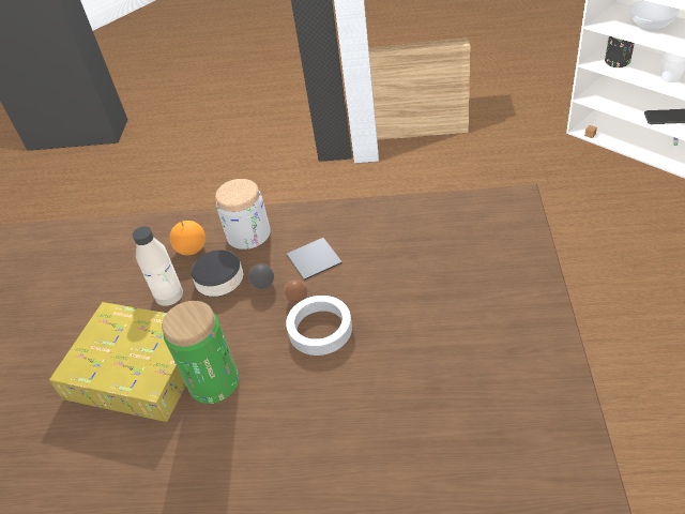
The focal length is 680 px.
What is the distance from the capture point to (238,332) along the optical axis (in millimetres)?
1101

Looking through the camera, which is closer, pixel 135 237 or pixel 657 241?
pixel 135 237

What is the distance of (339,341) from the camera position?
1.04 m

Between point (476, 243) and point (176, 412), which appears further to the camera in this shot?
point (476, 243)

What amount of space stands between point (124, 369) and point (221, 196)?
1.121 feet

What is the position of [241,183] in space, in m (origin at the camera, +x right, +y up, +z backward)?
(-0.178, 0.129, -1.200)

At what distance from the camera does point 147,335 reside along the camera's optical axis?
1.05 meters

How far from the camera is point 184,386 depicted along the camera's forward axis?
1034 mm

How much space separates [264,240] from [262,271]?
11.6cm

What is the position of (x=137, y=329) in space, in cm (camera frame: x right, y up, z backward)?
(-31.8, -11.2, -105.9)

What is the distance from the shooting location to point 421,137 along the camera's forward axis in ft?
8.86

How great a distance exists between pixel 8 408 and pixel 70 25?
1.92 m

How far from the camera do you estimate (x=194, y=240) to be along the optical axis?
47.49 inches

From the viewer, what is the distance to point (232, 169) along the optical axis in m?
2.69

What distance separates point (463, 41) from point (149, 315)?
5.820 feet

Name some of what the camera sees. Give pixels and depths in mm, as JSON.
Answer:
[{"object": "jar", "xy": [242, 213], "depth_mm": 1171}, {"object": "can", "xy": [217, 273], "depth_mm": 1151}, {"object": "box", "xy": [121, 364], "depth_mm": 1013}, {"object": "tile", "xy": [314, 258], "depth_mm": 1196}]

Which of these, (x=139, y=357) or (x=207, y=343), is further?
(x=139, y=357)

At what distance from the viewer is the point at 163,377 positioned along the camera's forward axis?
988 millimetres
